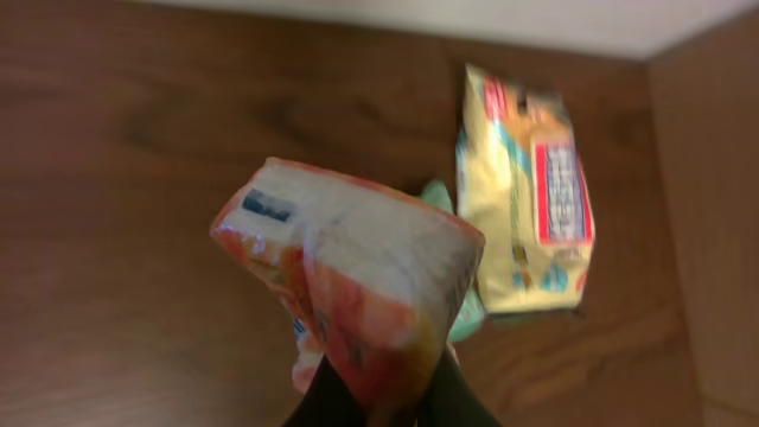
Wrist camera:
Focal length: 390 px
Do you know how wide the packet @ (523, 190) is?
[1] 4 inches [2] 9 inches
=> 1
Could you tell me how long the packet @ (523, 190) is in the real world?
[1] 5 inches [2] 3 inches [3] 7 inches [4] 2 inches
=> 3
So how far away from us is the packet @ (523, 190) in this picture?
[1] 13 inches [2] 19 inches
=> 1
